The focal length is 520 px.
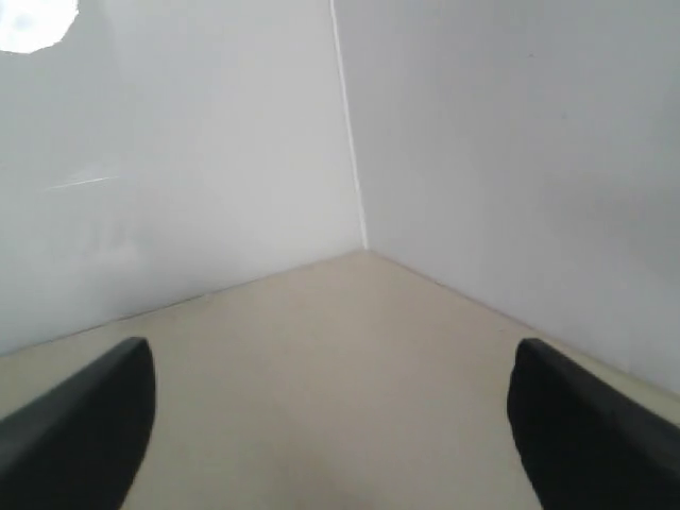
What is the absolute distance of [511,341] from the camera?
17.91 inches

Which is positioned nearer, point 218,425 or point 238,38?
point 218,425

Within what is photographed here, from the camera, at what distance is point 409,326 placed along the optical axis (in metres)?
0.510

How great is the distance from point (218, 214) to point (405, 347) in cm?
29.1

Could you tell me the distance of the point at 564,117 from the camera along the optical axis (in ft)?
1.221

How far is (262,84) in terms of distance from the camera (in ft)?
2.028

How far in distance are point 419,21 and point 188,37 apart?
0.250 meters

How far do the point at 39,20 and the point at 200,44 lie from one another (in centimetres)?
15.3

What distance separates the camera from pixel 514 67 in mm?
402

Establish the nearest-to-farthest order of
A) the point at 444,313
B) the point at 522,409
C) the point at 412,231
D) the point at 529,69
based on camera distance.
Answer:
the point at 522,409
the point at 529,69
the point at 444,313
the point at 412,231

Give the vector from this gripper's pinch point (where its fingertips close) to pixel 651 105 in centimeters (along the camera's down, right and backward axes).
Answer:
(-10.7, 18.6, -19.3)

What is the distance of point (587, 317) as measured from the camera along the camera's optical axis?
0.403 meters

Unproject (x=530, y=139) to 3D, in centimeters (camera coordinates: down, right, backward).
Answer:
(-7.2, 14.8, -40.7)

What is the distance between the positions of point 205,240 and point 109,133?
0.160 m

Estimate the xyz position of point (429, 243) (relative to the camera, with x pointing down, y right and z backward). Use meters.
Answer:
(0.012, 0.102, -0.582)

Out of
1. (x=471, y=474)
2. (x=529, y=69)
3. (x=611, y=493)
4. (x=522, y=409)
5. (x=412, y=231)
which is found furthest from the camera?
(x=412, y=231)

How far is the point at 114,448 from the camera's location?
3.26 inches

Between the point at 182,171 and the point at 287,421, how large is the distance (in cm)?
32.9

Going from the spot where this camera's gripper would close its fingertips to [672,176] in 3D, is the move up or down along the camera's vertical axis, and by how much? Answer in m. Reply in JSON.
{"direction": "up", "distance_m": 0.065}

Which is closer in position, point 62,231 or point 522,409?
point 522,409

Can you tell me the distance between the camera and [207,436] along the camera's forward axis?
0.390 meters

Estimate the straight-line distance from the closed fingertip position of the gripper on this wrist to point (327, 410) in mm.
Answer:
298

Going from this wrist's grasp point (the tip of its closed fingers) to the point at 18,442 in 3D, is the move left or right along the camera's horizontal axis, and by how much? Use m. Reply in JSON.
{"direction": "left", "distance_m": 0.043}

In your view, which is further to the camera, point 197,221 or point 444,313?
point 197,221

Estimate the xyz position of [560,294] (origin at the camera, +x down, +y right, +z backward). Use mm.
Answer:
(49, 178, -422)

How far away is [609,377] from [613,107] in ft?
0.636

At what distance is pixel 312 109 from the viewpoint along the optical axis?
0.653 meters
